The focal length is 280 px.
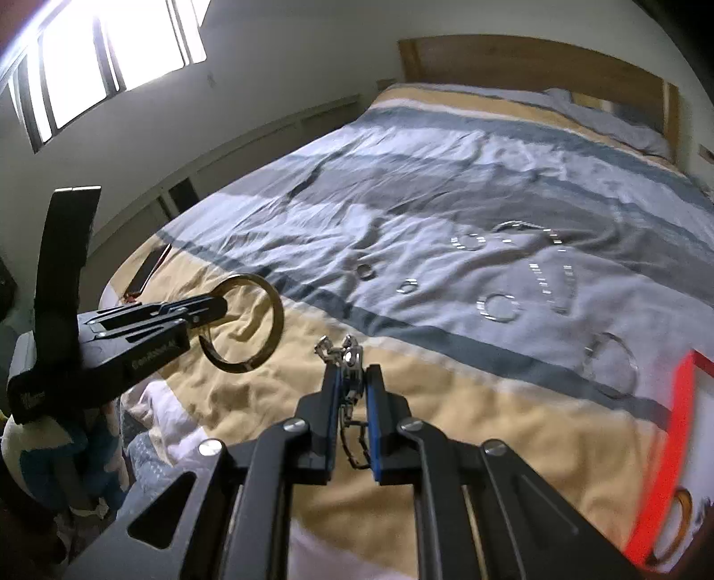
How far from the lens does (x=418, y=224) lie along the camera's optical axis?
0.356 meters

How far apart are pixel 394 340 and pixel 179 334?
0.175m

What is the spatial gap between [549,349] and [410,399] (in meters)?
0.131

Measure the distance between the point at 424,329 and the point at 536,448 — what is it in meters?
0.142

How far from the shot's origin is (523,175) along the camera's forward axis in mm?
420

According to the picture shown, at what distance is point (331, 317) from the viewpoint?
0.275 metres

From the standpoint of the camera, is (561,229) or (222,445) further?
(561,229)

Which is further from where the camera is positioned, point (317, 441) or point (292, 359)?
point (292, 359)

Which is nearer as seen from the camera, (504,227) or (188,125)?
(504,227)

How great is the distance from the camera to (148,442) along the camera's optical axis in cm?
20.5

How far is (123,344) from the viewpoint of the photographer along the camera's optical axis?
96 millimetres

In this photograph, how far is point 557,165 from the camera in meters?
0.444

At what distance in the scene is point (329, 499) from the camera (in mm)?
148

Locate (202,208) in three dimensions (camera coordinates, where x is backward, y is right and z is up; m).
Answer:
(-0.619, -0.401, 0.244)

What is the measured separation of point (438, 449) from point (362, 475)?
0.407 feet

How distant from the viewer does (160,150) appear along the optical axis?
873mm

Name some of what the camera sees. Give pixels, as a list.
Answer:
- red-rimmed white box (678, 428)
- silver chain bracelet (350, 357)
- bangle (277, 321)

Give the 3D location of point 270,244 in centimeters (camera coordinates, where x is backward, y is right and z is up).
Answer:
(-39.2, -12.5, 8.3)
